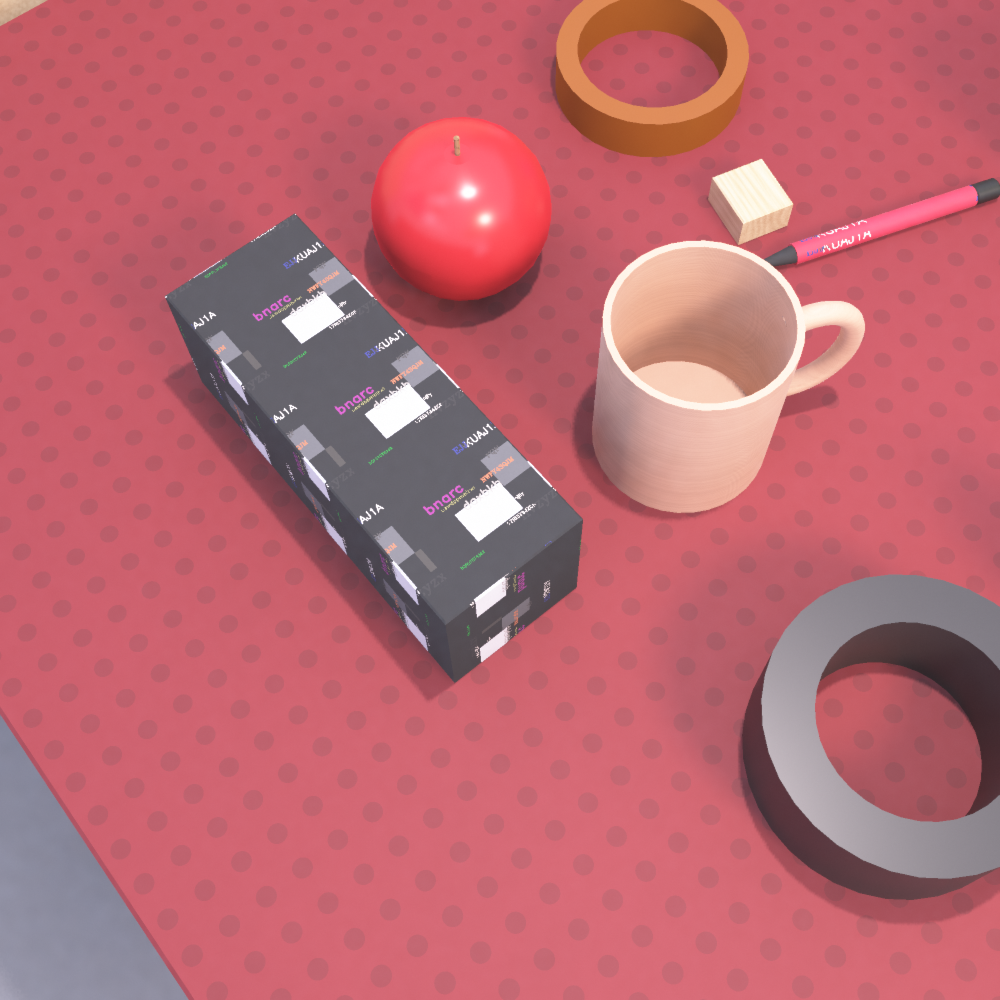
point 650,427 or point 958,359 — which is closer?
point 650,427

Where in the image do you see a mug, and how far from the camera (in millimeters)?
(702,353), 590 millimeters

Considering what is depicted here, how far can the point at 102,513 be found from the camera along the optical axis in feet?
1.89

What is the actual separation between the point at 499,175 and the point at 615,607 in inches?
7.62

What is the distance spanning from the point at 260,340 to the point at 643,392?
15.8 centimetres

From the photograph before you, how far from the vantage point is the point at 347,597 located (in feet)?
1.82

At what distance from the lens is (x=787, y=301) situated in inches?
20.21

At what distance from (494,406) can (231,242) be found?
161 millimetres

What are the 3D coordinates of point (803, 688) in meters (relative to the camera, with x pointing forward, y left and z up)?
(0.485, -0.114, -0.071)

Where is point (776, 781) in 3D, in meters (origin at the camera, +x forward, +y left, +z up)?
(0.476, -0.102, -0.103)

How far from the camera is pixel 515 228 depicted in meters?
0.57

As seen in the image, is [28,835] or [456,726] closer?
[456,726]

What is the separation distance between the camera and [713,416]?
0.49 m

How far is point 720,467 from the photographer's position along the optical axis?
534 millimetres

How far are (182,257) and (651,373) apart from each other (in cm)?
23.7

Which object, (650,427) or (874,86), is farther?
(874,86)

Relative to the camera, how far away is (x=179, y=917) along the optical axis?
50.0 centimetres

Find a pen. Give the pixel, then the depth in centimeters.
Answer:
(886,223), 62.5 centimeters

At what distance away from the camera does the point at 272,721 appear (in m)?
0.53
